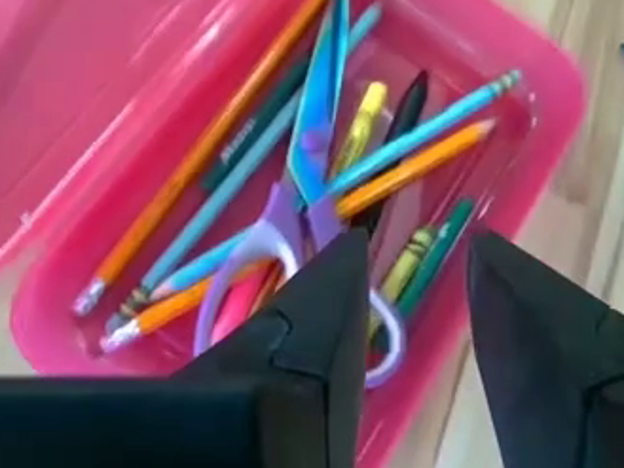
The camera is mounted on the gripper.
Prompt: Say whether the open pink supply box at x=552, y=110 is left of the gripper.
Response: no

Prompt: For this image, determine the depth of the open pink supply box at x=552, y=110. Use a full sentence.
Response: The distance from the camera to the open pink supply box at x=552, y=110 is 27.3cm.

